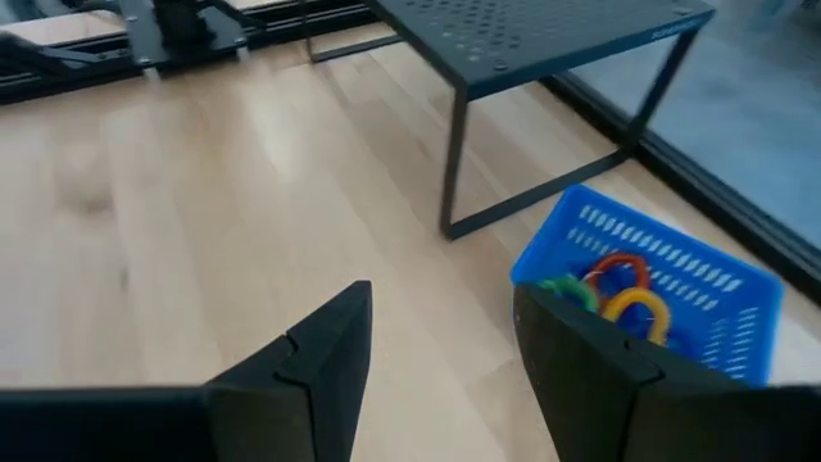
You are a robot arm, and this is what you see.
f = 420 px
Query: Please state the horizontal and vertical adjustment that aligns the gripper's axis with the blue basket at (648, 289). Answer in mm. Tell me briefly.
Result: The gripper should go 163 millimeters right and 91 millimeters down.
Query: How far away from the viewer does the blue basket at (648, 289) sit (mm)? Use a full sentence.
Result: Looking through the camera, the blue basket at (648, 289) is about 302 millimeters away.
